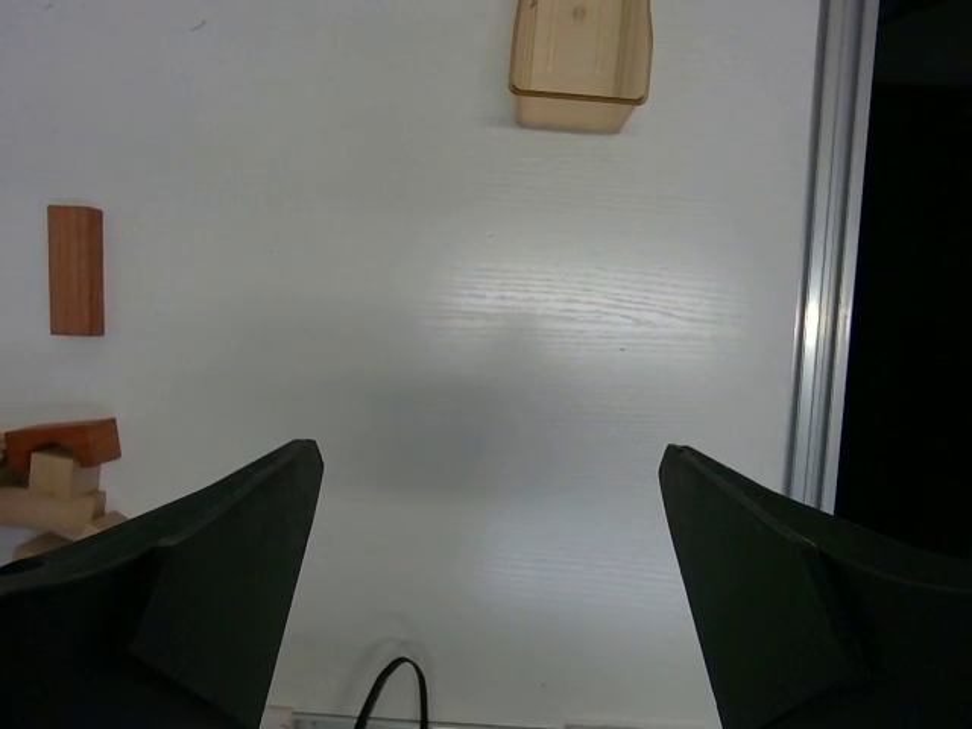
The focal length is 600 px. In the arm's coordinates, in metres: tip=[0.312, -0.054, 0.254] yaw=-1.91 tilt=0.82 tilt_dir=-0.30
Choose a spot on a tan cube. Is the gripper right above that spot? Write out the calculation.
Tan cube: pixel (58, 477)
Going straight down, the gripper lands at: (505, 387)
Gap right in the picture ~ -0.305 m
Gap up in the picture ~ -0.059 m
Picture right, in the arm's axes = (cos(yaw), sin(yaw)) = (cos(-1.91), sin(-1.91)) = (-0.333, -0.943)
Picture up, in the arm's axes = (-sin(yaw), cos(yaw)) = (0.943, -0.333)
Move = gap right * picture right + gap up * picture up = -0.305 * (-0.333, -0.943) + (-0.059) * (0.943, -0.333) = (0.046, 0.307) m
Target = tip + move = (0.312, -0.054) + (0.046, 0.307) = (0.358, 0.253) m
Distance to move = sqrt(0.046**2 + 0.307**2) = 0.310 m
Lined up (within 0.02 m)? 0.310 >= 0.02, so no
